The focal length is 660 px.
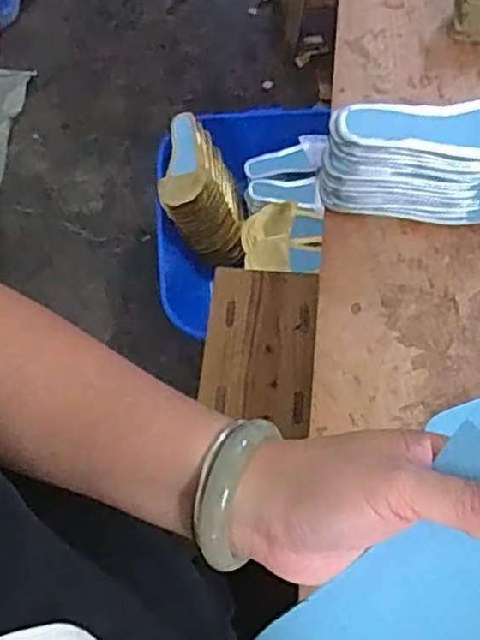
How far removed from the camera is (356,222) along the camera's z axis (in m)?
0.821

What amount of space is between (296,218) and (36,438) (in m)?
1.248

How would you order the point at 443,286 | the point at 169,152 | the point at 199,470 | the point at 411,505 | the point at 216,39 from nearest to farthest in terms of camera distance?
the point at 411,505 < the point at 199,470 < the point at 443,286 < the point at 169,152 < the point at 216,39

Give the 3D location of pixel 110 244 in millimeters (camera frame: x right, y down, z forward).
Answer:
(-331, -190, 1729)

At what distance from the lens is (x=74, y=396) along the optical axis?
31.0 cm

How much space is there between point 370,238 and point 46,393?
57.9 centimetres

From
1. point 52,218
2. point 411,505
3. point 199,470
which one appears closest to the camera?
point 411,505

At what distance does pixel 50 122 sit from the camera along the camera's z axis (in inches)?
72.05

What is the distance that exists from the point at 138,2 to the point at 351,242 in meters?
1.586

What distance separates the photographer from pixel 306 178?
1590 mm

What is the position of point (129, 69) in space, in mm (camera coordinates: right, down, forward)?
(-298, -680, 1877)

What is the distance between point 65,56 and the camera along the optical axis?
194.6cm

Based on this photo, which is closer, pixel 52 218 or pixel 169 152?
pixel 169 152

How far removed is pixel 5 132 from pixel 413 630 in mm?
1801

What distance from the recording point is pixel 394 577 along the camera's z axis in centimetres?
27.5

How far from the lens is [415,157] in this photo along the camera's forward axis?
738 mm

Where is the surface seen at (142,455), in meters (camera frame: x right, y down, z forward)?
(-0.044, 0.062, 0.296)

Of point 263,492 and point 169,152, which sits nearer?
point 263,492

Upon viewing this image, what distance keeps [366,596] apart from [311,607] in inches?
1.17

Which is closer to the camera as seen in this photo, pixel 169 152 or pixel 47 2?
pixel 169 152

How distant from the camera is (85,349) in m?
0.327

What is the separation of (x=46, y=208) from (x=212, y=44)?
719 mm

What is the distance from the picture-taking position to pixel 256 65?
1.939m
